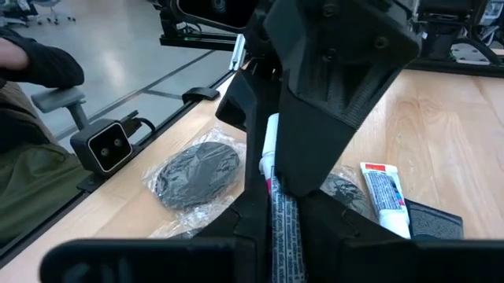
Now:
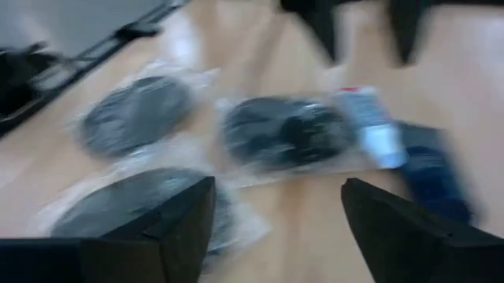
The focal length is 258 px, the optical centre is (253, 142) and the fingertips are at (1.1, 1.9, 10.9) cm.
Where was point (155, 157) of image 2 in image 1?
[208, 216]
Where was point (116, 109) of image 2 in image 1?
[183, 170]
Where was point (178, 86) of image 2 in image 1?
[230, 154]
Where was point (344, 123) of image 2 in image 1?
[365, 201]
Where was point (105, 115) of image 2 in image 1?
[174, 175]
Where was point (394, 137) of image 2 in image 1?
[403, 223]
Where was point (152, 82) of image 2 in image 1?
[210, 148]
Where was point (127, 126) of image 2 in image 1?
[190, 186]
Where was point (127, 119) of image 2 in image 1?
[190, 179]
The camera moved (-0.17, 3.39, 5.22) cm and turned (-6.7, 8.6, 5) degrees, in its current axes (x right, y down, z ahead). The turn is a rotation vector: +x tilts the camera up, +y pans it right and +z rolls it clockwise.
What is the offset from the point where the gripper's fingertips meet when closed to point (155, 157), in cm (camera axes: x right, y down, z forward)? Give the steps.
Same point in image 1: (208, 216)
Lens distortion: small
Without the rotation = (208, 216) rotated by (6.7, -8.6, -5) degrees = (174, 192)
Shift in y = 192 - 157 = 35 px
Pixels from centre = 192 - 142 = 50 px
Depth = (focal length * move down - pixels from centre * move ahead) / shift = (258 * 3.39 - 50 * 5.22) / 35 = (874.62 - 261) / 35 = 613.62 / 35 = 17.5 cm
Right of the camera = (x - centre x) * depth / focal length = (155 - 253) * 17.5 / 258 = -6.6 cm
Down from the camera = (y - centre y) * depth / focal length = (157 - 142) * 17.5 / 258 = 1.0 cm
Offset = (right, down, depth) - fingertips = (-6.6, 1.0, 17.5) - (1.1, 1.9, 10.9) = (-7.7, -0.9, 6.6) cm
If I closed now, would that point be between the fingertips? no
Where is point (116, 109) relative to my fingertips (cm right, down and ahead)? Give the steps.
Same point in image 1: (183, 170)
Lens distortion: small
Without the rotation = (183, 170) rotated by (6.7, -8.6, -5) degrees = (142, 148)
Shift in y = 148 - 109 = 39 px
Pixels from centre = 148 - 142 = 6 px
Depth = (focal length * move down - pixels from centre * move ahead) / shift = (258 * 3.39 - 6 * 5.22) / 39 = (874.62 - 31.32) / 39 = 843.3 / 39 = 21.6 cm
Right of the camera = (x - centre x) * depth / focal length = (116 - 253) * 21.6 / 258 = -11.5 cm
Down from the camera = (y - centre y) * depth / focal length = (109 - 142) * 21.6 / 258 = -2.8 cm
Offset = (right, down, depth) - fingertips = (-11.5, -2.8, 21.6) - (1.1, 1.9, 10.9) = (-12.6, -4.7, 10.7) cm
If I closed now, would that point be between the fingertips? no
